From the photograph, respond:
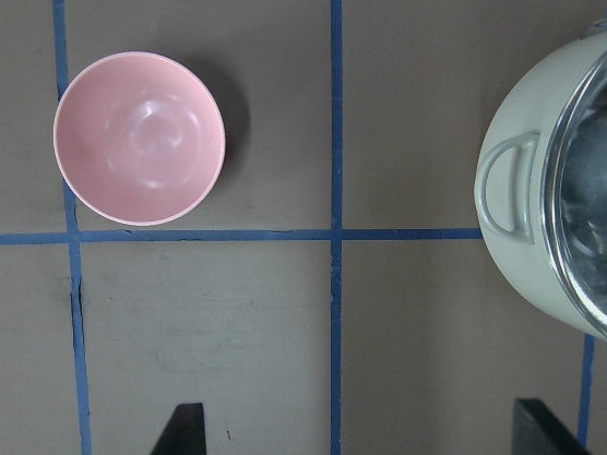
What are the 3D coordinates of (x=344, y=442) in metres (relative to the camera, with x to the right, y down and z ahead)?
(0.039, 0.207, 0.485)

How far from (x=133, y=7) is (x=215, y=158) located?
15.9 centimetres

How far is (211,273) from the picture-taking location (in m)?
0.467

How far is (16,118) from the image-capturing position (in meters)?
0.454

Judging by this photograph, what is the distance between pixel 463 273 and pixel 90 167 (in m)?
0.341

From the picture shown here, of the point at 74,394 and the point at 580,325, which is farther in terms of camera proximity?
the point at 74,394

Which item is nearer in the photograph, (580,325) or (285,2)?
(580,325)

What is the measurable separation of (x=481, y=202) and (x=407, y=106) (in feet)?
0.430

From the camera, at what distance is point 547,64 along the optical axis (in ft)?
1.228

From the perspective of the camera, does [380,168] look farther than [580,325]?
Yes

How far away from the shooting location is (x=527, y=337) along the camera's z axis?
46.9 centimetres

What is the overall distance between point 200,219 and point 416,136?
20.9cm

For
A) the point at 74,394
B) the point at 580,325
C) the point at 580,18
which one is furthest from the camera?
the point at 74,394

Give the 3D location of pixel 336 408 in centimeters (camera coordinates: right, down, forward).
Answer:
(3.2, 17.3, 48.1)

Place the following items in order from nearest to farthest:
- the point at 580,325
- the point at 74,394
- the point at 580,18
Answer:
1. the point at 580,325
2. the point at 580,18
3. the point at 74,394

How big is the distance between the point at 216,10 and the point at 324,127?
0.137m

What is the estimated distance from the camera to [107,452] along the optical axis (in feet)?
1.610

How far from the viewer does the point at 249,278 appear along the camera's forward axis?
0.467 meters

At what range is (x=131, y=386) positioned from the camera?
48.2 centimetres

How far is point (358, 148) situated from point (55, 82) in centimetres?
27.4

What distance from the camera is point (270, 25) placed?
17.33 inches

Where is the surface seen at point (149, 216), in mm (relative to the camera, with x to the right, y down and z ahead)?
(-125, -9, 414)

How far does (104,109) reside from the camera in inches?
16.94
